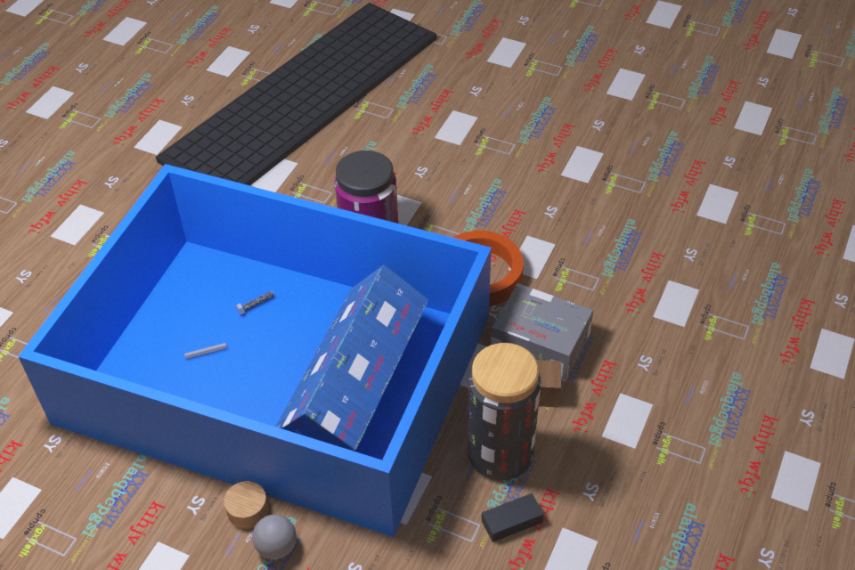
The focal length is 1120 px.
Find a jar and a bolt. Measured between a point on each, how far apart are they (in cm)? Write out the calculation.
Jar: at (503, 411), depth ~ 106.2 cm
Bolt: at (253, 303), depth ~ 131.1 cm
Difference in the image plane ~ 29.2 cm
Depth difference = 131.1 - 106.2 = 24.9 cm
Total distance = sqrt(difference in the image plane**2 + depth difference**2) = sqrt(29.2**2 + 24.9**2) = 38.4 cm
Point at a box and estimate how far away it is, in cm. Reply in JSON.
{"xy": [354, 361], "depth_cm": 115.8}
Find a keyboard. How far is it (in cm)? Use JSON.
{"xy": [299, 97], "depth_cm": 154.7}
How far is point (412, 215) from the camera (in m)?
1.417
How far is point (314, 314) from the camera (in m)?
1.309
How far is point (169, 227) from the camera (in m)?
1.338
